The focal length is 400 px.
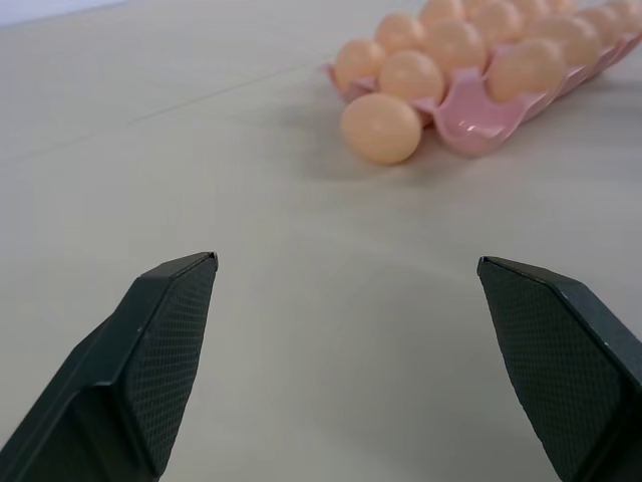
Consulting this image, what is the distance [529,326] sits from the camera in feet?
0.261

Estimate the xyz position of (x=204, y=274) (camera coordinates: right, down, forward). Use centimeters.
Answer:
(-2.8, 0.8, 9.4)

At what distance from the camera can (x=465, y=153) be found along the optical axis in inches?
9.47

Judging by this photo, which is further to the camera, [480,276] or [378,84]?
[378,84]

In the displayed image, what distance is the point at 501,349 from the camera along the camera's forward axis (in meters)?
0.093

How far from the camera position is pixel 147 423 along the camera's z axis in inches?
2.51

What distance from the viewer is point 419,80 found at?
22.7cm

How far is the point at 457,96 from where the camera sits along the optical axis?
234 millimetres

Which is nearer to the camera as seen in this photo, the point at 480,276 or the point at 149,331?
the point at 149,331

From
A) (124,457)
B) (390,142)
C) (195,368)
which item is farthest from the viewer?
(390,142)

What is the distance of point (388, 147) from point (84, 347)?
0.188 meters

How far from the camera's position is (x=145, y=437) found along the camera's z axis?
6.3 centimetres

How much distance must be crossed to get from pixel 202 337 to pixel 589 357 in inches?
3.03

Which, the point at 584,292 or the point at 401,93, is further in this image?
the point at 401,93

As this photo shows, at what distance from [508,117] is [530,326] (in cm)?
18.6

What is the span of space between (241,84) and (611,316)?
33.5cm

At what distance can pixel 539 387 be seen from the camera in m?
0.076

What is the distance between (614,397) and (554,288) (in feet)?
0.068

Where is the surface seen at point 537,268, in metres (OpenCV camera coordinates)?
(0.048, 0.006, 0.087)

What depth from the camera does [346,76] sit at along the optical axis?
0.852 feet

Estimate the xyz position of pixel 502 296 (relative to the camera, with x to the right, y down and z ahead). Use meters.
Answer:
(0.042, 0.013, 0.092)

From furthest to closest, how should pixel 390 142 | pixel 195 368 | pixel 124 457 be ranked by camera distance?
1. pixel 390 142
2. pixel 195 368
3. pixel 124 457
